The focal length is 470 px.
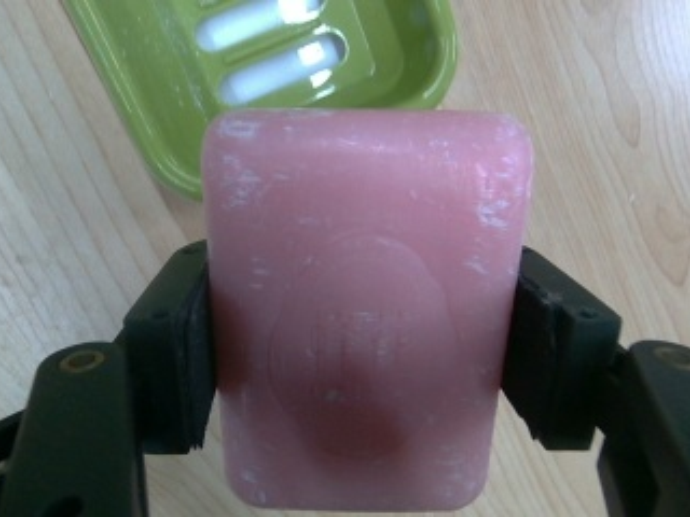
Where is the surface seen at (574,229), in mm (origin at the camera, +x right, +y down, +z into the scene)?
(89, -11, 185)

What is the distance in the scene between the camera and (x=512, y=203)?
6.8cm

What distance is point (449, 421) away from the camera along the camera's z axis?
79mm

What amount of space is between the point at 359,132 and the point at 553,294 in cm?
4.1

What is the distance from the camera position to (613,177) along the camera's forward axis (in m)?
0.183

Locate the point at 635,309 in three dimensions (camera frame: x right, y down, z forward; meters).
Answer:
(0.119, 0.021, 0.197)

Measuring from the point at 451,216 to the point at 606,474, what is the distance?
0.044m

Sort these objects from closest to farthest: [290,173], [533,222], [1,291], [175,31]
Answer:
[290,173] → [175,31] → [1,291] → [533,222]

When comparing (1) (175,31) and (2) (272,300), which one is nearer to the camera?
(2) (272,300)

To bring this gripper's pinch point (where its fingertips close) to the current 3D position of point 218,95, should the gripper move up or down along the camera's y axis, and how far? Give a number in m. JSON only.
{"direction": "up", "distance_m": 0.055}

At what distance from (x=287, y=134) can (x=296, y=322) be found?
0.094 ft

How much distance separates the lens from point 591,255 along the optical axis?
188 mm

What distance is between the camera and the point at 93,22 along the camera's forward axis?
0.112 meters

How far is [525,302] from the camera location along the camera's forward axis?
0.080 metres

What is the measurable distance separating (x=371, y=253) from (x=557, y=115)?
138mm

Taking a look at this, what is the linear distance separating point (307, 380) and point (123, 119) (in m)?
0.086

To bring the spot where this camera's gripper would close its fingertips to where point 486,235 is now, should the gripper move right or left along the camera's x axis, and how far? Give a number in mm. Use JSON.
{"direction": "right", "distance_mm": 17}

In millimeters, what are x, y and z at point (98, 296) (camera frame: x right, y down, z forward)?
(-85, 13, 158)

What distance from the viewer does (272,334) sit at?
0.074m

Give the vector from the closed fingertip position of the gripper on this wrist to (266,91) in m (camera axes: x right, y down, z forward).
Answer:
(-0.028, -0.058, 0.031)

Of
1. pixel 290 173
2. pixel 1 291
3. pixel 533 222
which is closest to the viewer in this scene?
pixel 290 173

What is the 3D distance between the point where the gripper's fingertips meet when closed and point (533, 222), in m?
0.098

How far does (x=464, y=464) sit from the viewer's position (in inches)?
3.23

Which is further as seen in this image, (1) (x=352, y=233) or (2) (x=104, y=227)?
(2) (x=104, y=227)

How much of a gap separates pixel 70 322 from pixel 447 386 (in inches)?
5.42

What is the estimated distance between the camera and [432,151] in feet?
0.217

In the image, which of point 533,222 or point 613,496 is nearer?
point 613,496
